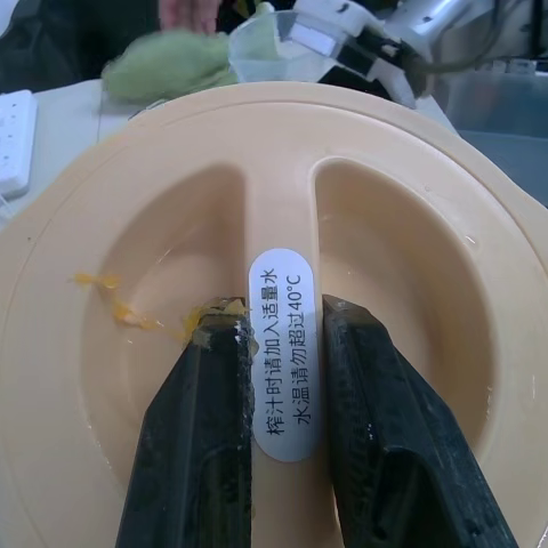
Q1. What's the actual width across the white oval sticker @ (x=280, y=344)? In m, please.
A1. approx. 0.012 meters

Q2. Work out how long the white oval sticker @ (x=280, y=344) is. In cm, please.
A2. approx. 4.2 centimeters

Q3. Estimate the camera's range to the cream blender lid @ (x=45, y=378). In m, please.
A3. approx. 0.095 meters

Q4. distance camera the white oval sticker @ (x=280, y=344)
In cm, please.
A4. approx. 8.7 centimeters

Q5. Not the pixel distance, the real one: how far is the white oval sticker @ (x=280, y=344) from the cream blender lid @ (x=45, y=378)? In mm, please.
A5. approx. 50 millimeters

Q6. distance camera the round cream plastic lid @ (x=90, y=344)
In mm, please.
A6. approx. 100 millimeters

